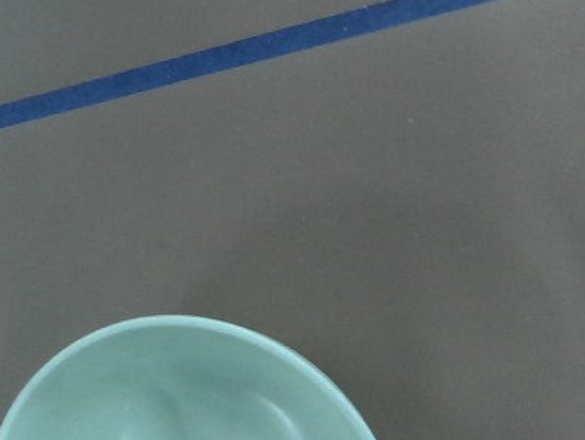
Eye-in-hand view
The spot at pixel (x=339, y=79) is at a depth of 25 cm.
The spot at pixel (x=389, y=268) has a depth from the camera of 25 cm.
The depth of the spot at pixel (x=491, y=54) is 24 cm.
